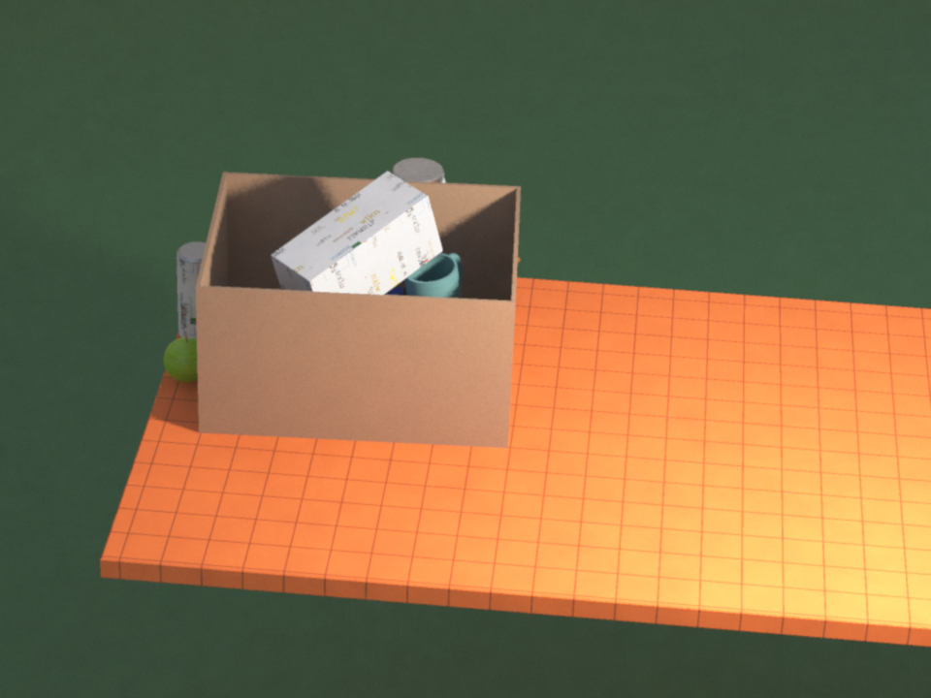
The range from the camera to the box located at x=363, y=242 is 3.42 m.
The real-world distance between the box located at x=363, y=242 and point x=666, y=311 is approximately 0.56 m.
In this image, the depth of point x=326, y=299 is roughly 3.38 m.
